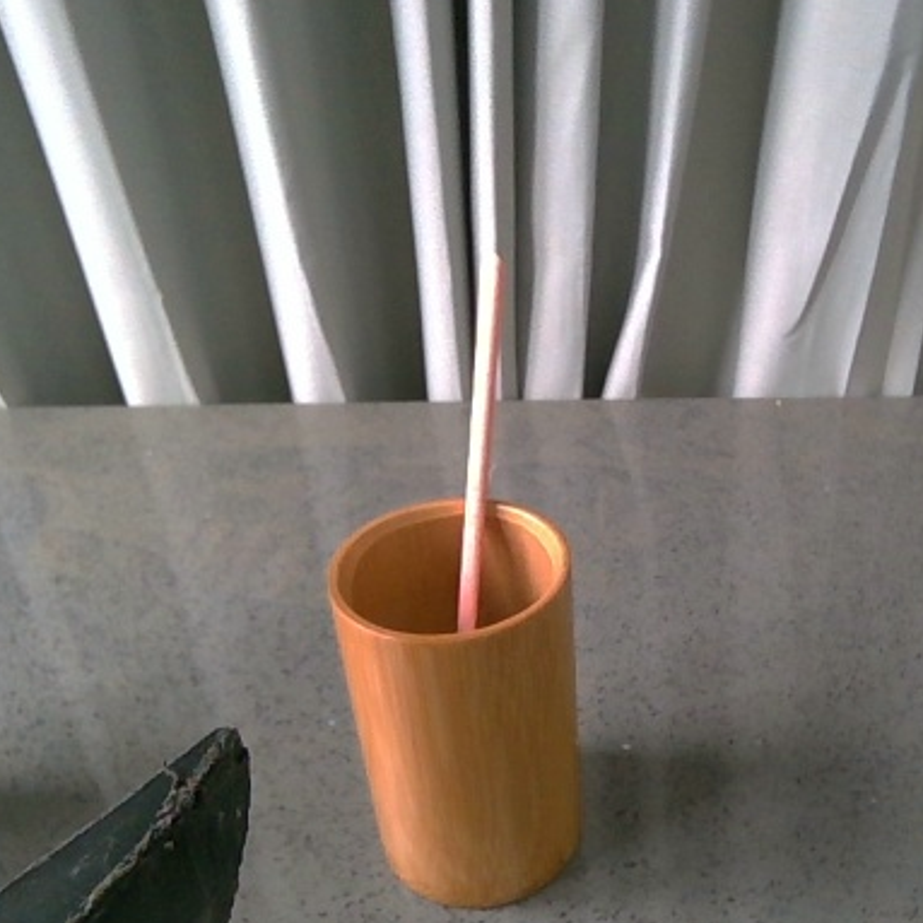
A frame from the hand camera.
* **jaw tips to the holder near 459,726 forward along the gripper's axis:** 15.8 centimetres
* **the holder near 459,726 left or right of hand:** Left
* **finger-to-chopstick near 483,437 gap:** 25.0 centimetres
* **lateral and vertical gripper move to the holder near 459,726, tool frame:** Left by 4.2 centimetres / down by 13.3 centimetres
